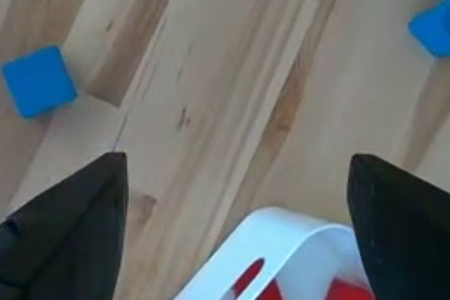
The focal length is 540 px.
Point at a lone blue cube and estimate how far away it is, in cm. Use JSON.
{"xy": [39, 81], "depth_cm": 28.6}
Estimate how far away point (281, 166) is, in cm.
34.7
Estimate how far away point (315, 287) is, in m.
0.349
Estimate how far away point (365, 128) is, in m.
0.362
